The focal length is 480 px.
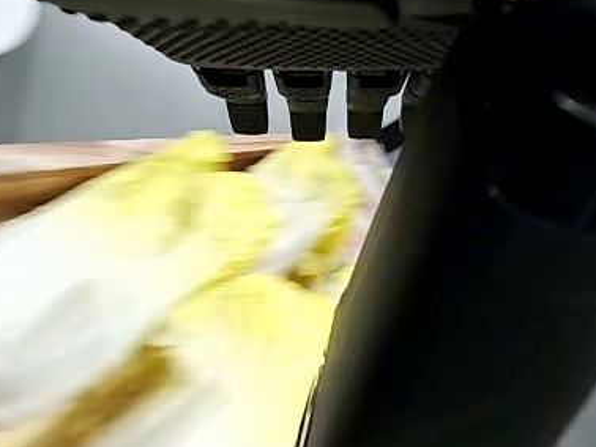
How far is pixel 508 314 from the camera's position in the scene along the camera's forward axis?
5.0 cm

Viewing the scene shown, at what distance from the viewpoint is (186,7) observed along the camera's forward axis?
0.208 ft

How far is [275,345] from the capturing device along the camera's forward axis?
0.268m

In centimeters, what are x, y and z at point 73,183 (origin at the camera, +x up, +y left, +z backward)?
(2.1, 11.2, -25.2)

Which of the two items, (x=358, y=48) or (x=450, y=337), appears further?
(x=358, y=48)

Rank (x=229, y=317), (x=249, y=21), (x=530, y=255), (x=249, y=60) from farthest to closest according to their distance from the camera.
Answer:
1. (x=229, y=317)
2. (x=249, y=60)
3. (x=249, y=21)
4. (x=530, y=255)

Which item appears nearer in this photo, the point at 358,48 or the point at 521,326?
the point at 521,326

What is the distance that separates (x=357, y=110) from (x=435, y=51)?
0.231ft

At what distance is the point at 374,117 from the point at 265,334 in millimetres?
161

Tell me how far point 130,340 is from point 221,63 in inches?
6.84

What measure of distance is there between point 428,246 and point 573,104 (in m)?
0.020

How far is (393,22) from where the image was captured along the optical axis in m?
0.059

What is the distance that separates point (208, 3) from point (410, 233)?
3.9 cm

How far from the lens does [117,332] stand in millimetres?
228

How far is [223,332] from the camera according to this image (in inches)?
10.15

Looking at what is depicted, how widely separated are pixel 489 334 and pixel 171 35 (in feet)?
0.214

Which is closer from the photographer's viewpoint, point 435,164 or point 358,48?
point 435,164

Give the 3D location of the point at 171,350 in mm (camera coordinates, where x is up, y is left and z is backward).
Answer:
(-60, 60, -240)

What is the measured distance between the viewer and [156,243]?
0.247m

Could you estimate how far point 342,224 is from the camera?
38.4 centimetres

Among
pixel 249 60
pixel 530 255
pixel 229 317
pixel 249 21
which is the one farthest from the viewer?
pixel 229 317

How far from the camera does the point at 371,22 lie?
2.40 inches

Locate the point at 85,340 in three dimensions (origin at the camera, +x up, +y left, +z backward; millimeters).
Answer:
(-49, 89, -215)
